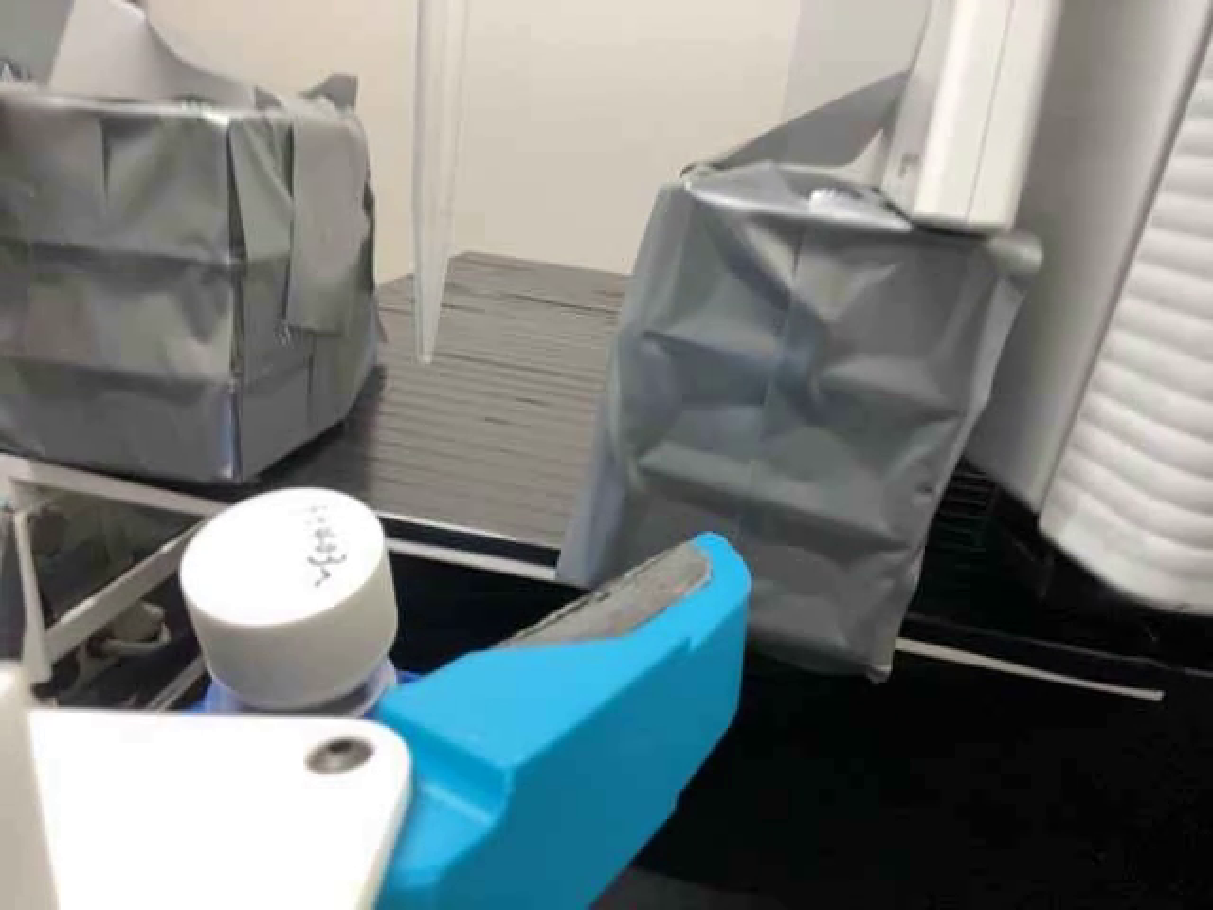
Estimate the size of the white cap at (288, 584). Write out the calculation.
Actual size ≈ 4.6 cm
Edge pixels: (266, 493), (318, 703)
Size in pixels = √((318 − 266)² + (703 − 493)²) = 216 px
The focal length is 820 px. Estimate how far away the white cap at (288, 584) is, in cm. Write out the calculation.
Distance from the camera = focal length × actual size ÷ size in pixels = 820 × 4.6 ÷ 216 = 17.5 cm
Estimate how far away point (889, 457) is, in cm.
20.2
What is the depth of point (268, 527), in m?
0.172
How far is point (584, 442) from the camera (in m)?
0.345
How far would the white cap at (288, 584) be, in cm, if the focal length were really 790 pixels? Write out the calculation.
Distance from the camera = focal length × actual size ÷ size in pixels = 790 × 4.6 ÷ 216 = 16.8 cm
